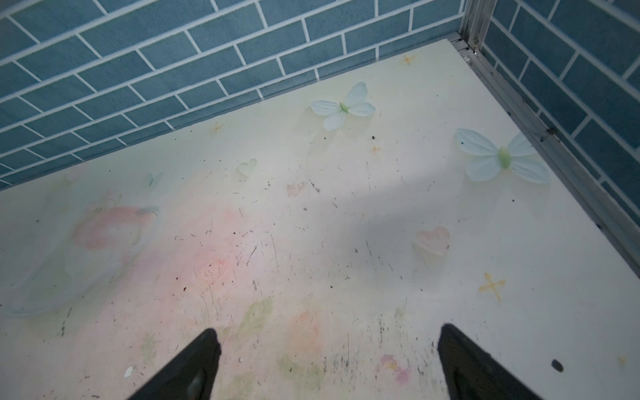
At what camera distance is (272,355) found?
24.3 cm

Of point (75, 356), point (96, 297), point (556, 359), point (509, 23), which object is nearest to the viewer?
point (556, 359)

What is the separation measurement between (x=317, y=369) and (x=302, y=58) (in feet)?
1.56

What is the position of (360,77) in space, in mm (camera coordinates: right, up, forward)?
(66, 226, 414)

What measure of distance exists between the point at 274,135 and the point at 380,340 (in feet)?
1.08

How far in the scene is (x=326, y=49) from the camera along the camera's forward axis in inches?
16.95

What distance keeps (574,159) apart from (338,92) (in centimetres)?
35.6

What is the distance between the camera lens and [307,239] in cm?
29.3

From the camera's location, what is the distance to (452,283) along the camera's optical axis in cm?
23.5

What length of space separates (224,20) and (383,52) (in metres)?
0.29

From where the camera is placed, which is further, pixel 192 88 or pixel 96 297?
pixel 192 88

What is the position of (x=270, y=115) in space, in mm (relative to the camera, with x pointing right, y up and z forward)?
(-103, 164, 424)

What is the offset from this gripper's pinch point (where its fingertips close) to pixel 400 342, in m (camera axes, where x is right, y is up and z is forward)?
(0.075, -0.072, 0.128)

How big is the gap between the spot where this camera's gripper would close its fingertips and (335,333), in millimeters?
162

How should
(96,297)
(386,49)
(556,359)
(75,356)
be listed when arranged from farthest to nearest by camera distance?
(386,49) > (96,297) > (75,356) > (556,359)

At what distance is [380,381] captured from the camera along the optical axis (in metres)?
0.21

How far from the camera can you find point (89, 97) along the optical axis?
43.4 cm

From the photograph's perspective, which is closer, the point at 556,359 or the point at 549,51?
the point at 556,359

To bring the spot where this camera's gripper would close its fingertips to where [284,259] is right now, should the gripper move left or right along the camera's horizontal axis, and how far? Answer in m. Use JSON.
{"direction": "left", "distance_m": 0.051}

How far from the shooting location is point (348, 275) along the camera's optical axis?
0.26 m

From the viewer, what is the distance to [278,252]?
0.29 meters

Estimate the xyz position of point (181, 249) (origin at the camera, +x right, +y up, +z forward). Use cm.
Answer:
(-21.3, -5.6, 33.3)

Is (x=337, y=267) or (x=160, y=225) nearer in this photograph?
(x=337, y=267)

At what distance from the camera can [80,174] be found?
1.576ft

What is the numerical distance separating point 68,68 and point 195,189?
0.30 m

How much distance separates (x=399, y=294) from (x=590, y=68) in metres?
0.34

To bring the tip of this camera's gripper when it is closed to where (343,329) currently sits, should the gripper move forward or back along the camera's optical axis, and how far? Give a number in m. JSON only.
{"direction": "forward", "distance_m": 0.145}
